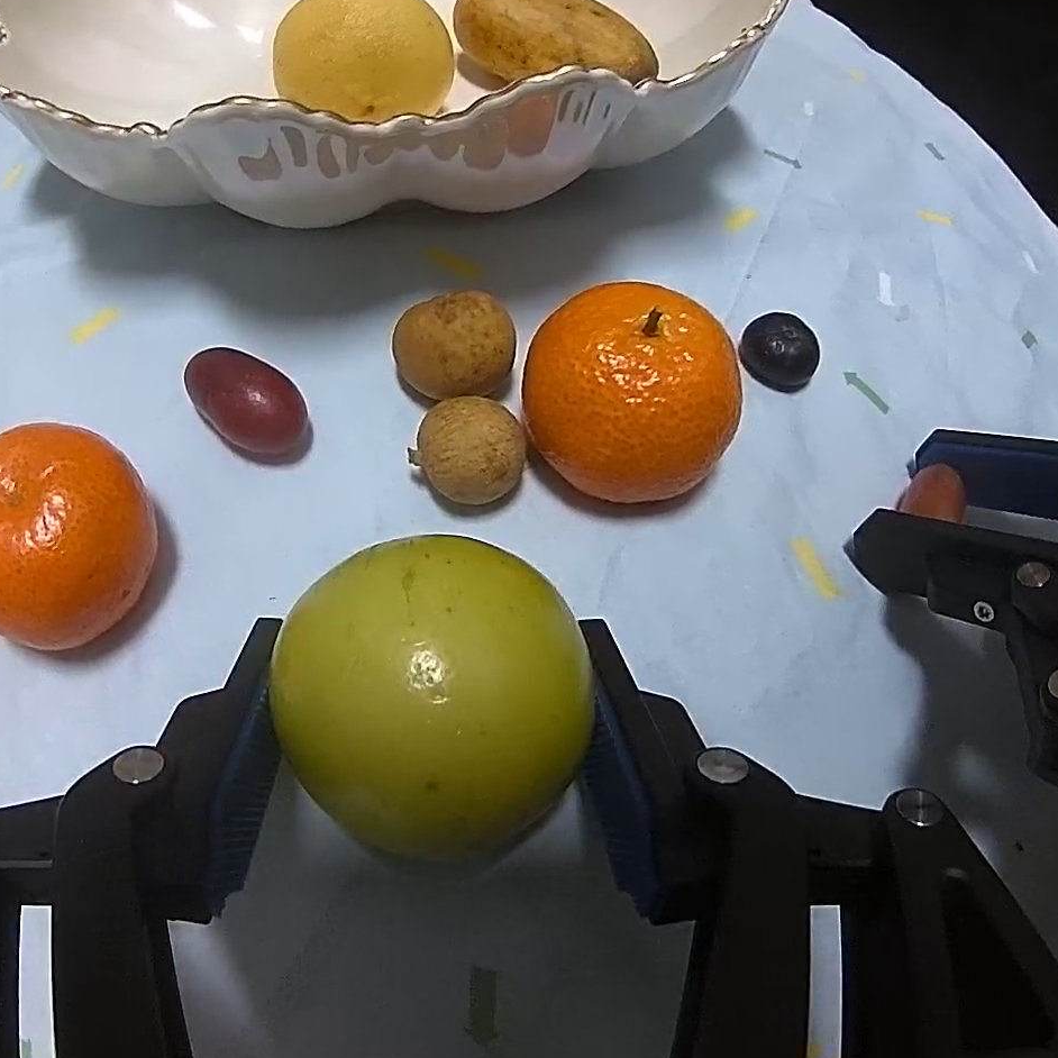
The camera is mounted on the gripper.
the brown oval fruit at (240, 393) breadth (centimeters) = 1.9
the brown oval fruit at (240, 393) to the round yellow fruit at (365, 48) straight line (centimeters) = 10.1
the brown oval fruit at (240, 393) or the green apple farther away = brown oval fruit
